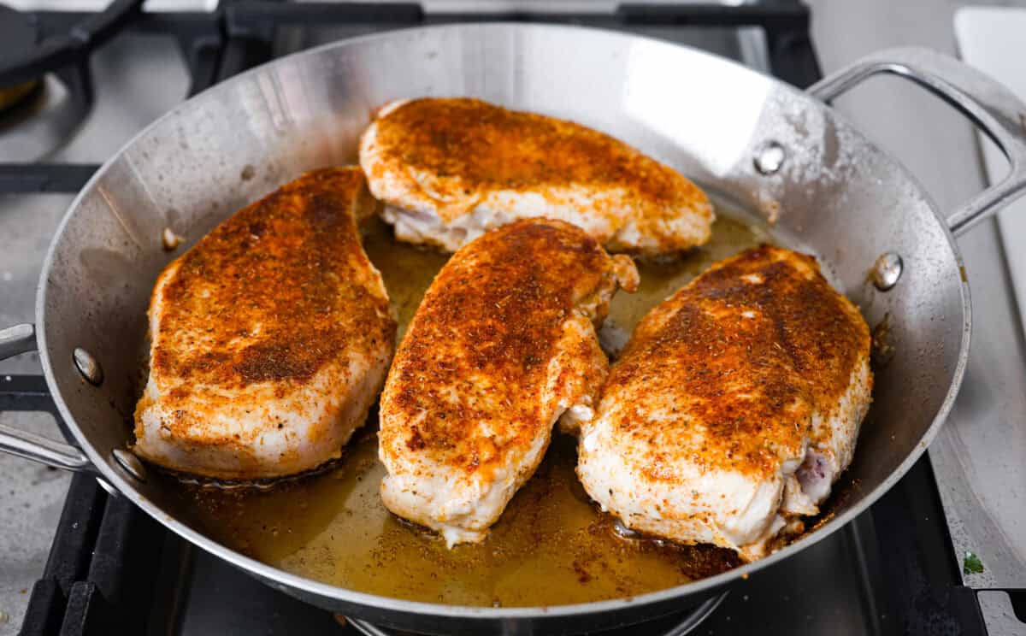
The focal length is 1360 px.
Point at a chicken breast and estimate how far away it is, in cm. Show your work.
Location: (520, 179)
Edge pixels: (360, 150), (711, 209)
Apparent size = √((711 − 360)² + (209 − 150)²) = 356 px
True size ≈ 16.7 cm
Distance = focal length × true size / apparent size = 1360 × 16.7 / 356 = 63.8 cm
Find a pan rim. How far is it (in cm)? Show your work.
Location: (473, 610)
Edge pixels: (50, 380), (961, 380)
Apparent size = 961 − 50 = 911 px
True size ≈ 30.7 cm
Distance = focal length × true size / apparent size = 1360 × 30.7 / 911 = 45.8 cm
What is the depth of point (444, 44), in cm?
69.7
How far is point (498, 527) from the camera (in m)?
0.534
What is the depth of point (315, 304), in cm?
56.8
